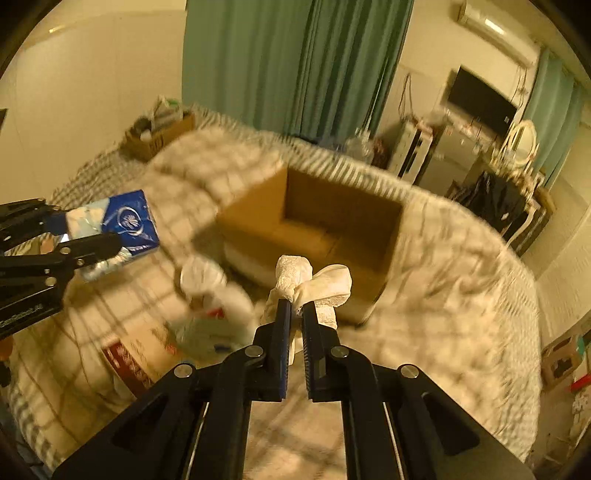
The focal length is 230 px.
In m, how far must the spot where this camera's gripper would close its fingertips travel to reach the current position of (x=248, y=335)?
0.102

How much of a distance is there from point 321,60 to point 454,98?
1.356m

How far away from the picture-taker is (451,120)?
144.7 cm

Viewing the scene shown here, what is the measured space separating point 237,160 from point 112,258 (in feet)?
1.259

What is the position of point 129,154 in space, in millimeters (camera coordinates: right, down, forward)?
(-534, -300, 547)

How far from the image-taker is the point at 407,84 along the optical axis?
1.549 meters

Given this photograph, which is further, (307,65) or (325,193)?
(307,65)

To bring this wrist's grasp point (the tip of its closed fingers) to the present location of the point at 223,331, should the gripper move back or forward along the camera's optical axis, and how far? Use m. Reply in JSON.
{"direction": "forward", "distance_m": 0.069}

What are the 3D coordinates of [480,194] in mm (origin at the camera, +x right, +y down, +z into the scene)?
(1142, -329, 1035)

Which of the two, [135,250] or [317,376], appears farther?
[135,250]

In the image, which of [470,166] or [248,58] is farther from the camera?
[470,166]

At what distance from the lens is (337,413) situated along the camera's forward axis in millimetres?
146

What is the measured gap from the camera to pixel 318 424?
14.0cm

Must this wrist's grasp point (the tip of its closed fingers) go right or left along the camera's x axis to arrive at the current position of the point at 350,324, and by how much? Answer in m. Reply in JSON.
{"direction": "right", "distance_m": 0.071}

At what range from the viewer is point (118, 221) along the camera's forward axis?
0.412ft

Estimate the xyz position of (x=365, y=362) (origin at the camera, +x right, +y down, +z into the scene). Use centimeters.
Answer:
(2.3, 3.7, 6.5)

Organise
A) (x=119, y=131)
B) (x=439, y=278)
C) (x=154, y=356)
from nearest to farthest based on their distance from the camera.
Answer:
(x=154, y=356) → (x=439, y=278) → (x=119, y=131)

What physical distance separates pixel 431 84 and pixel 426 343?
2.331 meters

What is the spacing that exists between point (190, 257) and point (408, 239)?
372 mm

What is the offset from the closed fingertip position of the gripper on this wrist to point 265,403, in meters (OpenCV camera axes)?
(-0.026, 0.097, 0.033)

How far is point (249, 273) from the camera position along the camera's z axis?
0.995ft

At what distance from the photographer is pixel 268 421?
145mm

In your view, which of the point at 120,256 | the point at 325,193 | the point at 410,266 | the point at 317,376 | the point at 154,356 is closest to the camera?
the point at 317,376

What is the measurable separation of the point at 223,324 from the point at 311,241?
239 mm

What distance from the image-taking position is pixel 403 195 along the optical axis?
522 millimetres

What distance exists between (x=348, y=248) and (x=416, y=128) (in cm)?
173.4

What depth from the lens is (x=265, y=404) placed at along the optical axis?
0.161 meters
